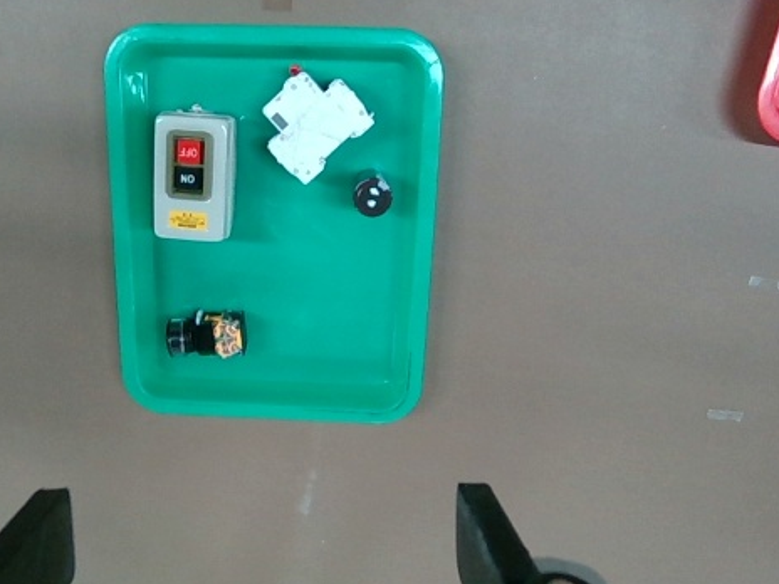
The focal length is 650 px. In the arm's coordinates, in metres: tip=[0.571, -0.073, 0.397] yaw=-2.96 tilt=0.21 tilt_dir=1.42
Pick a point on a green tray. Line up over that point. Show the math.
Green tray: pixel (328, 282)
Where the gripper would land: (328, 192)
Offset right in the picture ≈ -0.001 m
Offset up in the picture ≈ -0.080 m
Picture right, in the arm's axes = (cos(yaw), sin(yaw)) = (cos(-2.96), sin(-2.96)) = (-0.984, -0.181)
Picture up, in the arm's axes = (-sin(yaw), cos(yaw)) = (0.181, -0.984)
Move = offset right * picture right + offset up * picture up = -0.001 * (-0.984, -0.181) + (-0.080) * (0.181, -0.984) = (-0.013, 0.079) m
New position = tip + move = (0.571, -0.073) + (-0.013, 0.079) = (0.558, 0.006) m
Distance to move = sqrt((-0.013)^2 + 0.079^2) = 0.080 m
Lined up already (within 0.02 m)? 0.080 >= 0.02, so no
